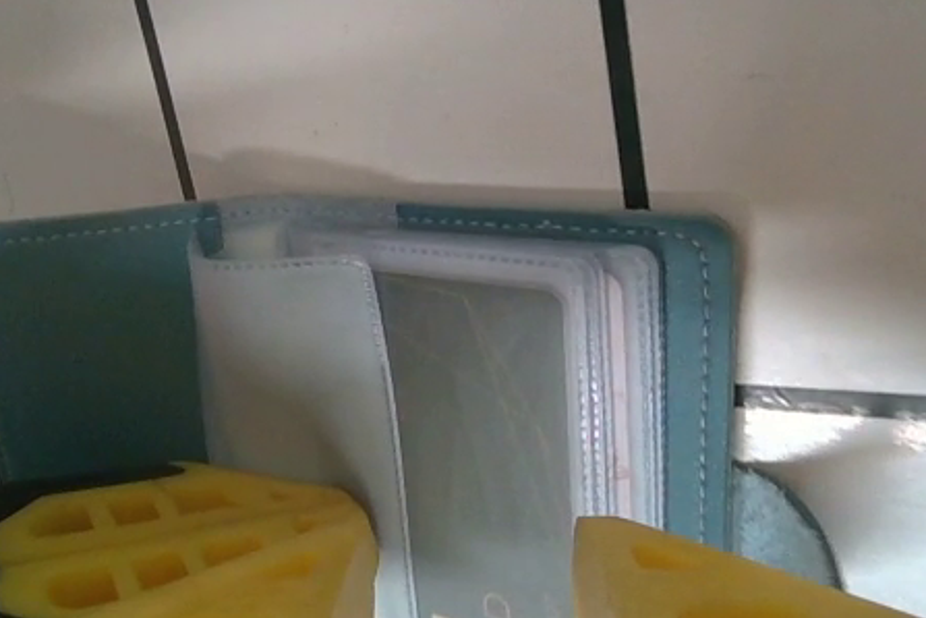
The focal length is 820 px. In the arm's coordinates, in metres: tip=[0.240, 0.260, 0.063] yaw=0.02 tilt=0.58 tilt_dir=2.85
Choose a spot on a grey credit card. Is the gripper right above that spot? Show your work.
Grey credit card: at (485, 461)
Going straight down, the gripper lands at: (609, 417)
Error right in the image ≈ -0.021 m
Error up in the image ≈ -0.014 m
Image right, in the arm's axes = (cos(yaw), sin(yaw)) = (cos(0.02), sin(0.02)) = (1.000, 0.020)
Image up, in the arm's axes = (-sin(yaw), cos(yaw)) = (-0.020, 1.000)
Move = error right * image right + error up * image up = -0.021 * (1.000, 0.020) + (-0.014) * (-0.020, 1.000) = (-0.021, -0.014) m
New position = tip + move = (0.240, 0.260) + (-0.021, -0.014) = (0.219, 0.246) m
Distance to move = sqrt((-0.021)^2 + (-0.014)^2) = 0.025 m
Lined up (within 0.02 m)? 0.025 >= 0.02, so no
